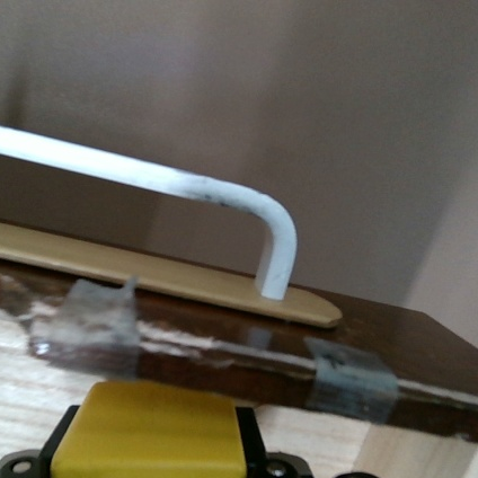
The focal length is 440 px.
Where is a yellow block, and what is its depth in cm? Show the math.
Pixel: (148, 465)
Endpoints: (52, 461), (244, 461)
Apparent size = 244 − 52 = 192 px
Real size ≈ 4.8 cm
Depth = focal length × real size / apparent size = 440 × 4.8 / 192 = 11.0 cm
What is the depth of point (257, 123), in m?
0.25
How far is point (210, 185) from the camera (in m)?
0.12
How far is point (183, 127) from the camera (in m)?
0.25
